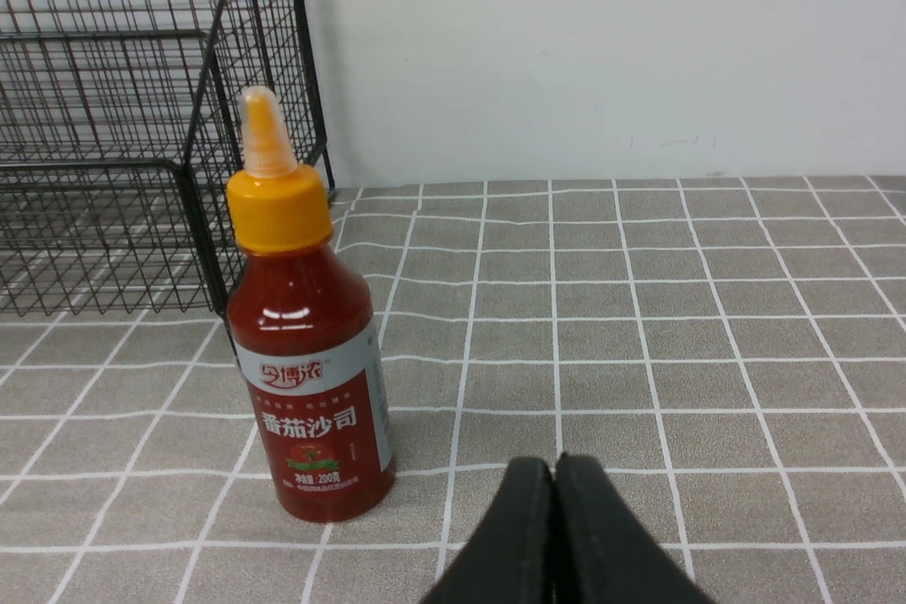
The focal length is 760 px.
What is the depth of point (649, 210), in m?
0.555
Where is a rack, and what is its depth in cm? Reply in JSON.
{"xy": [111, 76], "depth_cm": 54.5}
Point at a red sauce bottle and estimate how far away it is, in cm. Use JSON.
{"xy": [305, 336], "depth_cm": 27.3}
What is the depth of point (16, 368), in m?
0.410
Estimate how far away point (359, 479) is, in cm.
31.8
